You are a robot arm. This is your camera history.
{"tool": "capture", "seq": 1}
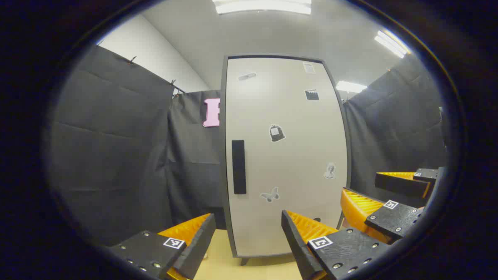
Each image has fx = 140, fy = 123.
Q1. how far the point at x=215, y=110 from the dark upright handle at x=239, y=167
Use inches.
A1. 45

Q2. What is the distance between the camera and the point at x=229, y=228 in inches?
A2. 12

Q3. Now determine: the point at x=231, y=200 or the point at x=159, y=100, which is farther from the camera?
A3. point at x=159, y=100

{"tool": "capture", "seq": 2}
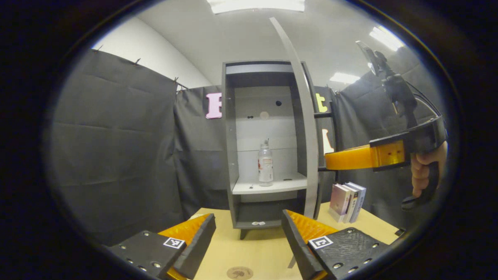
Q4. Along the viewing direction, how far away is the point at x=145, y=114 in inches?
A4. 35

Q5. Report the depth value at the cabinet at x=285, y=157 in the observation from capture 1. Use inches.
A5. 13

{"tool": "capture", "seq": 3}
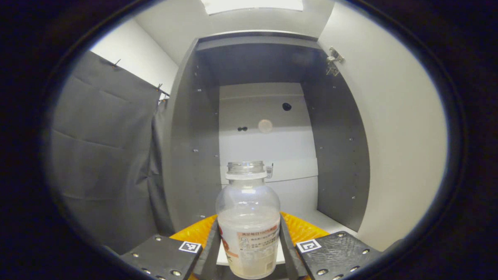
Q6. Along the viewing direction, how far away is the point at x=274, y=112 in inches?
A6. 21

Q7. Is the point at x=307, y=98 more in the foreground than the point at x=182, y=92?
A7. Nope

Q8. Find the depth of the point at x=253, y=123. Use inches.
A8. 20

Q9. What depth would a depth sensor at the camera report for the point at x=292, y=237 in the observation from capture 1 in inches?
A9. 3

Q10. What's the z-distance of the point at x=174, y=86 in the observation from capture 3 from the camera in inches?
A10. 8

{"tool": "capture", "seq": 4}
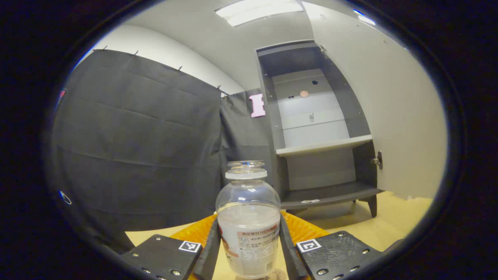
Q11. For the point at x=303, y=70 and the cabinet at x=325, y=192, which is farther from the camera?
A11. point at x=303, y=70

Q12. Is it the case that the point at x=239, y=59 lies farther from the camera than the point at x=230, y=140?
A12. Yep

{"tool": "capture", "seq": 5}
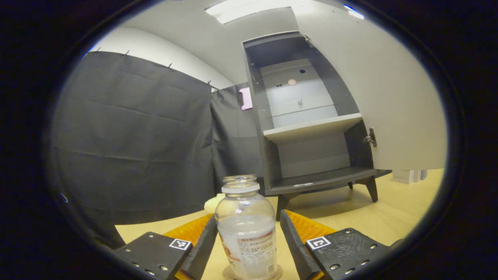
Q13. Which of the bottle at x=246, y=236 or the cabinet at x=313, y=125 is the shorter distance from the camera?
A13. bottle

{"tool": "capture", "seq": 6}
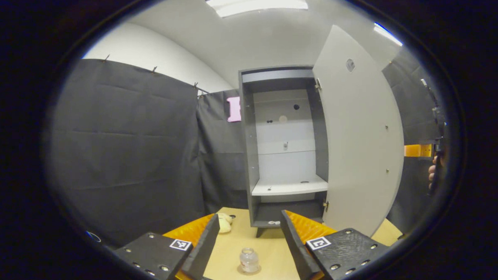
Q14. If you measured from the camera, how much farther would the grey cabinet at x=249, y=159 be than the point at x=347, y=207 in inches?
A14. 12

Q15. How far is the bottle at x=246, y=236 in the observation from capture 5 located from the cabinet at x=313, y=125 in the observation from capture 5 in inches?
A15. 15

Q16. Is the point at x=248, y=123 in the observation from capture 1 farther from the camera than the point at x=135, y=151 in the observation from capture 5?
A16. Nope

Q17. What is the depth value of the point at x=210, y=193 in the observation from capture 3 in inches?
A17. 13

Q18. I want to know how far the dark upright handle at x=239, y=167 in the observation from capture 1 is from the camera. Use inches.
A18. 13

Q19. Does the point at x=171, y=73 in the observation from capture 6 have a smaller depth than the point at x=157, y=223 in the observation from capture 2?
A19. Nope

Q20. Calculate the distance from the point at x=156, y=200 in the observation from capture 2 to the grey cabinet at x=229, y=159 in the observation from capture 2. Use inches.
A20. 36

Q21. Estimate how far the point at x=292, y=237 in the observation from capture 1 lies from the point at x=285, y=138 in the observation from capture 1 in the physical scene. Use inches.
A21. 11

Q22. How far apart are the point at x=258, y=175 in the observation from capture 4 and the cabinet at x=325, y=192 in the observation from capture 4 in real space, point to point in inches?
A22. 20

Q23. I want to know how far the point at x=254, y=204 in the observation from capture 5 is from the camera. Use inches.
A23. 4

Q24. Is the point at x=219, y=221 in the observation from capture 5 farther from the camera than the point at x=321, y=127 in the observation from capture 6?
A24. Nope

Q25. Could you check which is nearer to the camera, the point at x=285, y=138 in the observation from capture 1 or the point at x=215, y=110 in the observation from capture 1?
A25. point at x=285, y=138 in the observation from capture 1

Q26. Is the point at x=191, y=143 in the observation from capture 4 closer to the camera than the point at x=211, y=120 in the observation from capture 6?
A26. Yep

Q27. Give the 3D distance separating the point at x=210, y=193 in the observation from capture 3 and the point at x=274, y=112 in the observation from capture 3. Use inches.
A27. 16

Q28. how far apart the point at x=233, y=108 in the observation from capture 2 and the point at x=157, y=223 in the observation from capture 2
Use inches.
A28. 49

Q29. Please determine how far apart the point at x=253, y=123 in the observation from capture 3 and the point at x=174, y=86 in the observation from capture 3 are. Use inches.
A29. 14

